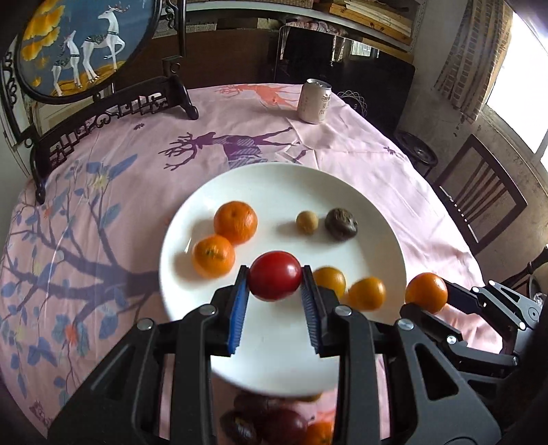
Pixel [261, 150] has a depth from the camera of 32 centimeters.
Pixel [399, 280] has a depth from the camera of 19 centimeters.
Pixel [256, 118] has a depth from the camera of 39 centimeters.
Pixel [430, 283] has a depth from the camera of 12 centimeters.
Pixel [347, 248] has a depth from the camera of 24 centimeters.
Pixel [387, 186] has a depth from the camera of 32 centimeters.
